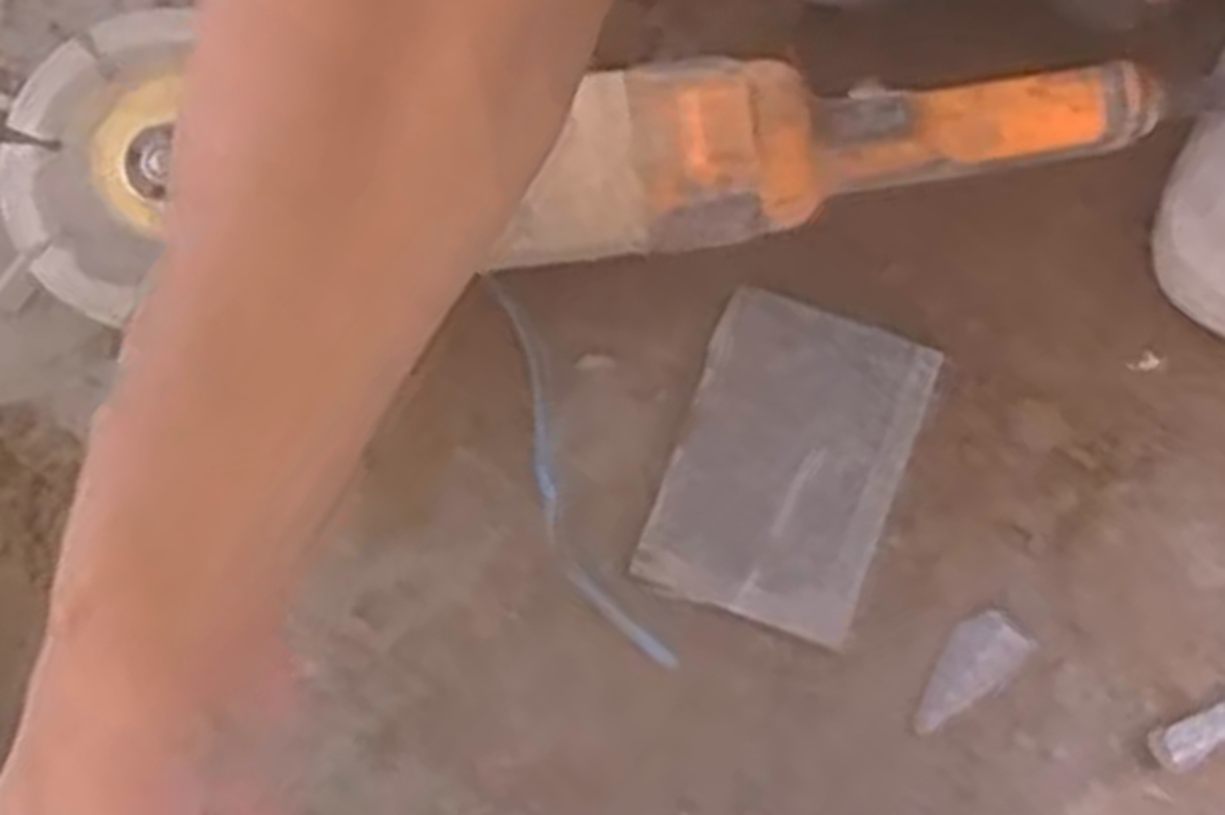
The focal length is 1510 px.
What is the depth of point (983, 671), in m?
0.572
